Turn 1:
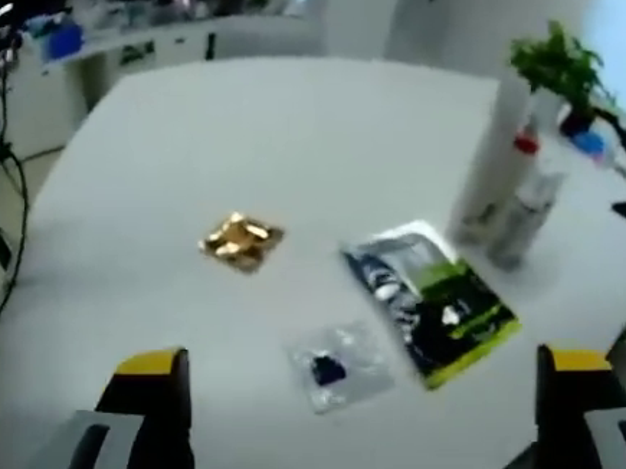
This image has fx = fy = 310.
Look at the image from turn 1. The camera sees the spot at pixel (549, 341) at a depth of 0.215 m.
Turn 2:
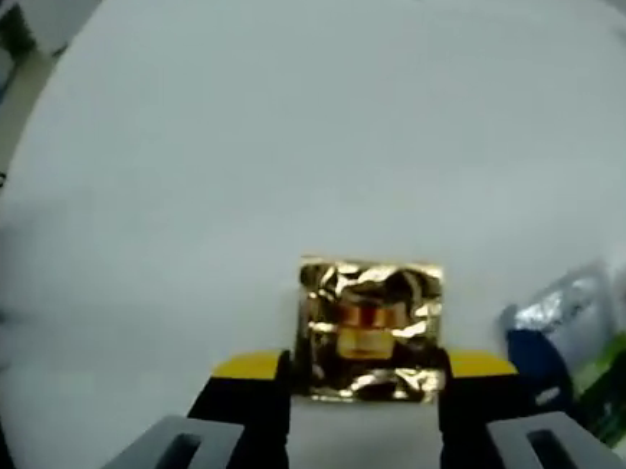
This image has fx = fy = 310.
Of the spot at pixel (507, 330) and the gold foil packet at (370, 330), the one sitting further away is the spot at pixel (507, 330).
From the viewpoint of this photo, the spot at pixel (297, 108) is 0.199 m away.
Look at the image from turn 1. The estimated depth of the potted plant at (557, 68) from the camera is 0.621 m.
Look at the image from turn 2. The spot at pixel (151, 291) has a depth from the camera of 0.156 m.
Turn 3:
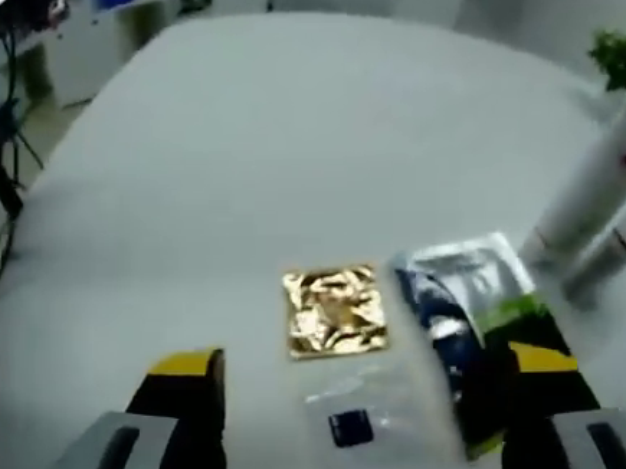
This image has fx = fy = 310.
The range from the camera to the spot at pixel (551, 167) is 0.324 m.
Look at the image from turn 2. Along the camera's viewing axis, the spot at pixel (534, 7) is 0.305 m out.
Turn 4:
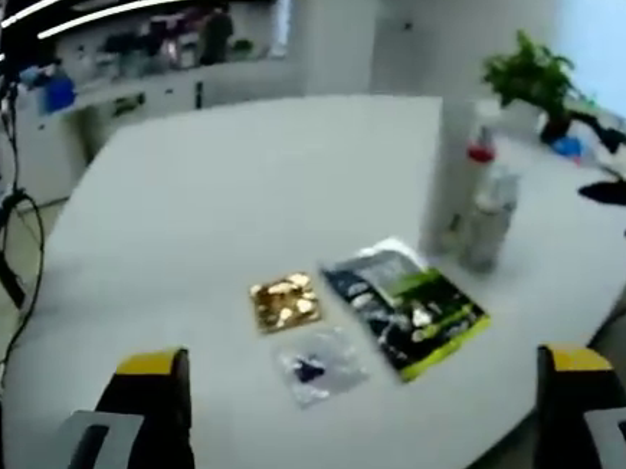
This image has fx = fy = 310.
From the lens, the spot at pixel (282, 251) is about 0.358 m away.
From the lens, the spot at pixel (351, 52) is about 2.536 m away.
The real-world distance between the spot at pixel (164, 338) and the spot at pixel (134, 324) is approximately 0.043 m.
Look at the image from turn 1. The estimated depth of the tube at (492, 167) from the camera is 0.244 m.
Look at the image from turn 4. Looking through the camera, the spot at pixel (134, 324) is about 0.262 m away.
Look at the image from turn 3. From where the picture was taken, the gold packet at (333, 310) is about 0.196 m away.
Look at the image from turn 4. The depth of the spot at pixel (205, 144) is 0.678 m.
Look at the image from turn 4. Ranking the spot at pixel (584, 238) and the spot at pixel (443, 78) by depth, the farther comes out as the spot at pixel (443, 78).
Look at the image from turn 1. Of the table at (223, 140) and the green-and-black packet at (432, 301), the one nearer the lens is the green-and-black packet.
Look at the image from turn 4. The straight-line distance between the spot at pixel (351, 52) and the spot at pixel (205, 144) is 2.477 m.
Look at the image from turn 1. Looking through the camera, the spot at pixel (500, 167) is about 0.252 m away.
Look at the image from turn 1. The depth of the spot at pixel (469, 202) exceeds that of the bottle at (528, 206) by 0.046 m.
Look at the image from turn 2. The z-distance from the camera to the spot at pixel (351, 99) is 0.202 m.
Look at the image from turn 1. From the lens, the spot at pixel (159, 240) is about 0.287 m away.
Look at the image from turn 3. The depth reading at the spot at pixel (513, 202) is 0.272 m.
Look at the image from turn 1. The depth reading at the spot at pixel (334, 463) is 0.156 m.
